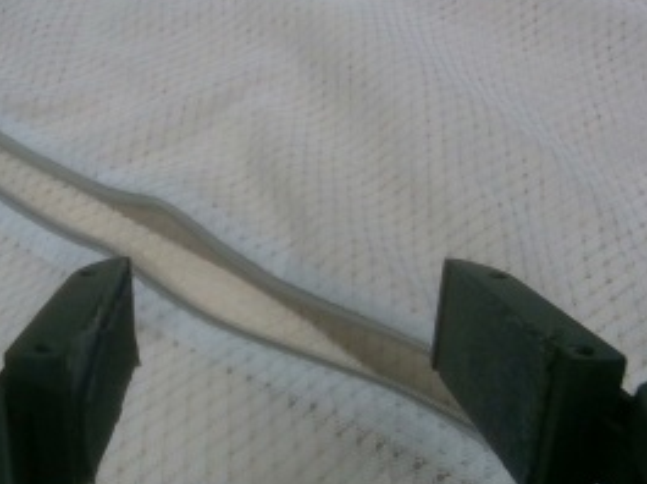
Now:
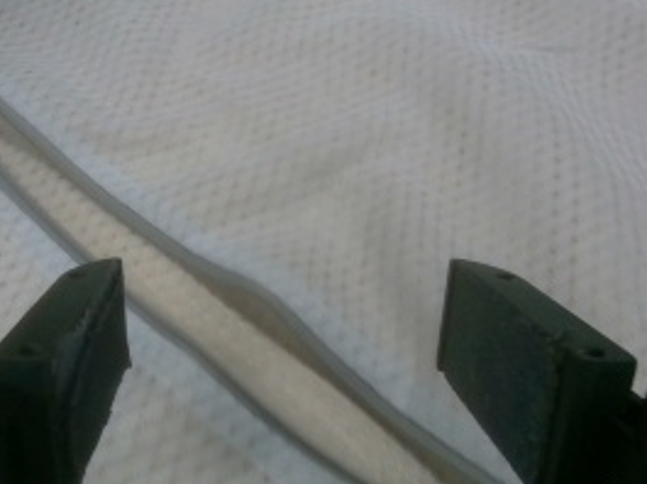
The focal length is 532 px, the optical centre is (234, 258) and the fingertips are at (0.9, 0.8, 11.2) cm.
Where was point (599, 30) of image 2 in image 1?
out of view
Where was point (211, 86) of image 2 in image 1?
[112, 58]
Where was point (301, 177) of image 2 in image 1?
[192, 117]
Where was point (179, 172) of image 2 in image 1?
[90, 127]
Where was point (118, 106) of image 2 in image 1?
[34, 81]
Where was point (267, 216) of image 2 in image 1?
[165, 150]
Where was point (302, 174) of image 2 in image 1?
[192, 115]
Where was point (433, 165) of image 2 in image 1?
[302, 95]
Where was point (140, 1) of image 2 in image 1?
out of view
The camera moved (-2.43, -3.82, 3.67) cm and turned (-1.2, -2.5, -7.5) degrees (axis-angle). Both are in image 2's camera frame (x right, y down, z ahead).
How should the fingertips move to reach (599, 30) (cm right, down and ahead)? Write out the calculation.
Match in image 1: out of view, so can't triangulate
Depth by eye: about 23.1 cm
Right of the camera: about 16.0 cm
Down from the camera: about -10.0 cm
Offset = (right, down, depth) - fingertips = (16.0, -10.0, 23.1) - (0.9, 0.8, 11.2) = (15.1, -10.8, 11.9) cm
Would the fingertips close on that exact spot? no
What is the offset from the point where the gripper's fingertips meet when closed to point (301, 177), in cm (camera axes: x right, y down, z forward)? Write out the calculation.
Match in image 1: (192, 117)
Lens distortion: small
Corrected for the turn = (192, 117) rotated by (1.2, 2.5, 7.5) degrees = (235, 103)
Shift in y = 103 - 177 = -74 px
Pixels from centre = 103 - 258 = -155 px
Depth = (focal length * move down - pixels from centre * move ahead) / shift = (532 * (-3.82) - (-155) * 3.67) / (-74) = (-2032.24 - (-568.85)) / (-74) = -1463.39 / (-74) = 19.8 cm
Right of the camera = (x - centre x) * depth / focal length = (301 - 234) * 19.8 / 532 = 2.5 cm
Down from the camera = (y - centre y) * depth / focal length = (177 - 258) * 19.8 / 532 = -3.0 cm
Offset = (right, down, depth) - fingertips = (2.5, -3.0, 19.8) - (0.9, 0.8, 11.2) = (1.6, -3.8, 8.6) cm
Would the fingertips close on that exact spot? no
